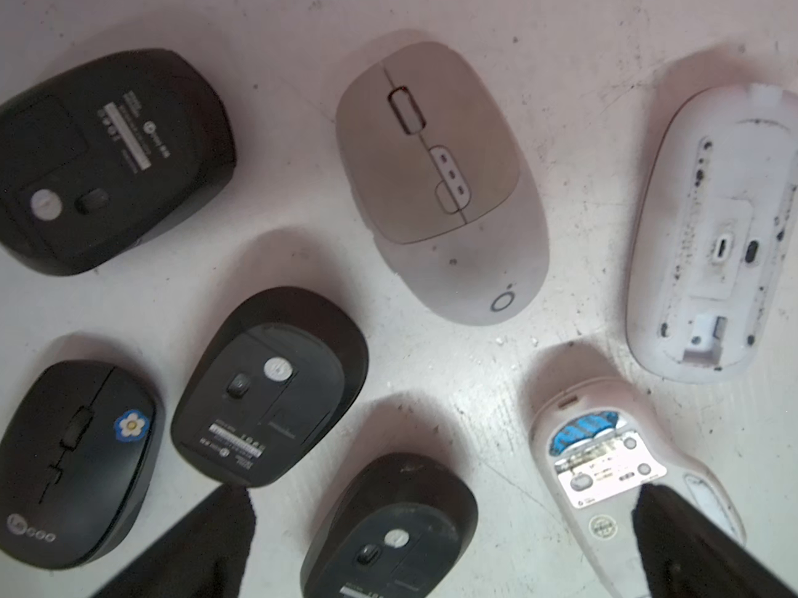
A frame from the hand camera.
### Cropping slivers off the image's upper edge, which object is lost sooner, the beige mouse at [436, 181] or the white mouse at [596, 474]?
the beige mouse

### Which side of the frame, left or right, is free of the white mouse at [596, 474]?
left

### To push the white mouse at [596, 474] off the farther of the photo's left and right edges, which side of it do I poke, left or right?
right

